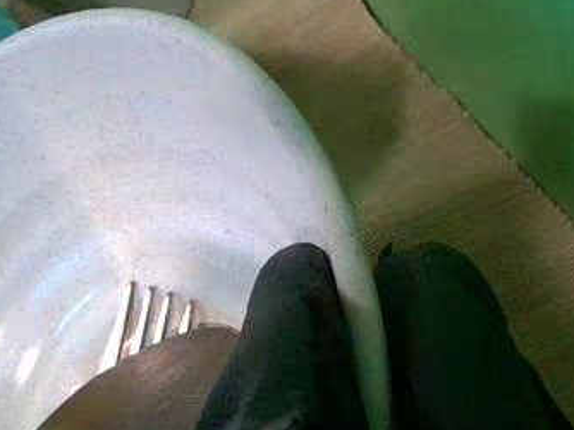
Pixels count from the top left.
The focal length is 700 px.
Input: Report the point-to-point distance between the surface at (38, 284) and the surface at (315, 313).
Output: 119 millimeters
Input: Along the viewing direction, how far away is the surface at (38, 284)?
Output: 174 millimeters
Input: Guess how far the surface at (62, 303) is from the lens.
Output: 174 millimeters
